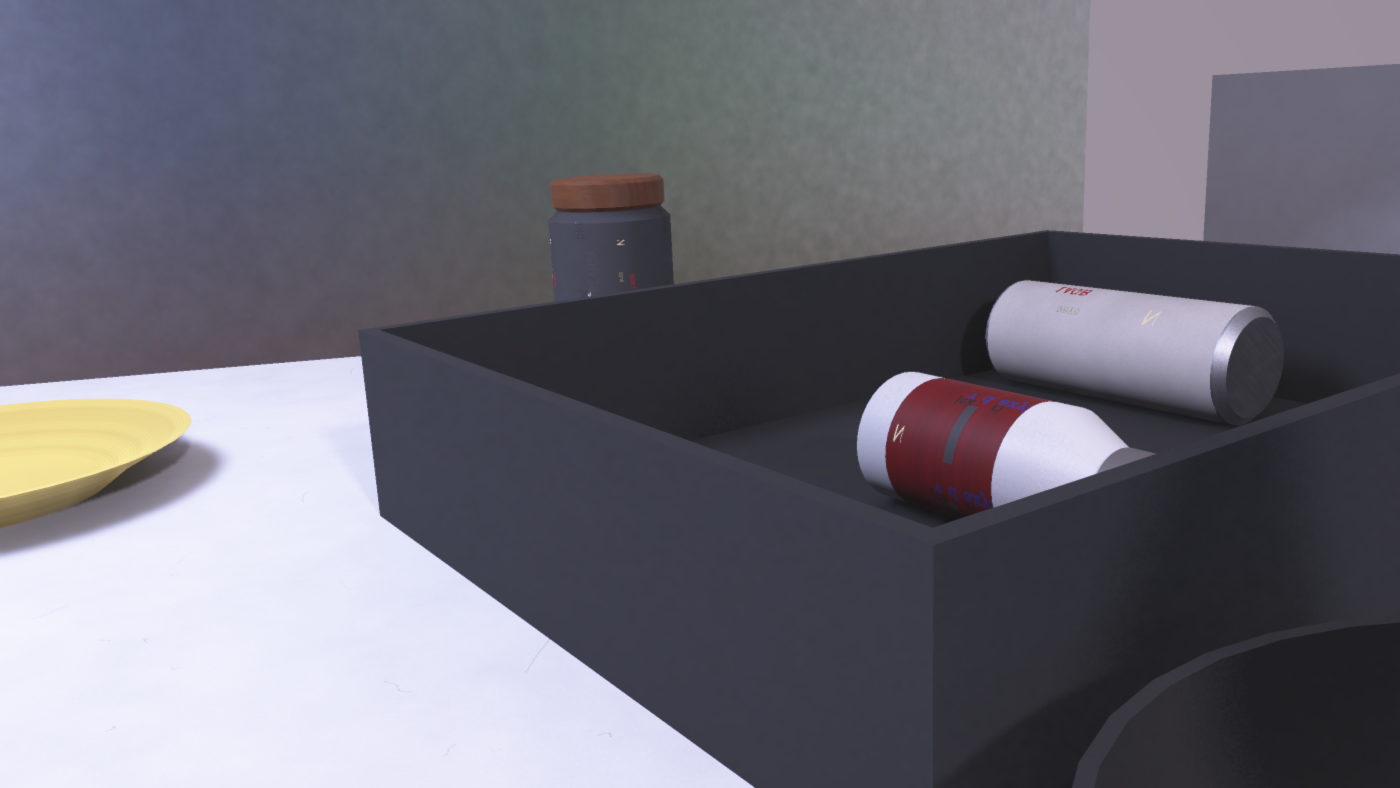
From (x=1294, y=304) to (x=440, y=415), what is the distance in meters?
0.401

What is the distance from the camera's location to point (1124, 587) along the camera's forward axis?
23.8 cm

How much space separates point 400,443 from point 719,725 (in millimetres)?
200

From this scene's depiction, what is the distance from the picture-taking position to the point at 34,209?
2519mm

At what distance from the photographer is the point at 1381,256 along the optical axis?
1.671 feet

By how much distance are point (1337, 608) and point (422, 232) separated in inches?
118.47

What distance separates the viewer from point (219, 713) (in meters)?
0.310

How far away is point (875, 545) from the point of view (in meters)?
0.215

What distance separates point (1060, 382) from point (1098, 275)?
0.091m

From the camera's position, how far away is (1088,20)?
499.9 centimetres

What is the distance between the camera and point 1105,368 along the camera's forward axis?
54.3 centimetres

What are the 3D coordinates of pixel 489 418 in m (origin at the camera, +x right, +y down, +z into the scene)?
(-0.064, 0.007, 0.354)

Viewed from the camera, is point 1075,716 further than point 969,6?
No

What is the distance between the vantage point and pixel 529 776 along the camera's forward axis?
274 mm

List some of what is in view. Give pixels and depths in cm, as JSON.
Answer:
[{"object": "can", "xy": [1138, 349], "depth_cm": 52.7}]

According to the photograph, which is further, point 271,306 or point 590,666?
point 271,306

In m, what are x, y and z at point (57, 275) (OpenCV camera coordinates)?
(-1.418, -0.262, 2.567)

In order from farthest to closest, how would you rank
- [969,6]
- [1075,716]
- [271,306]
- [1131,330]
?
[969,6]
[271,306]
[1131,330]
[1075,716]
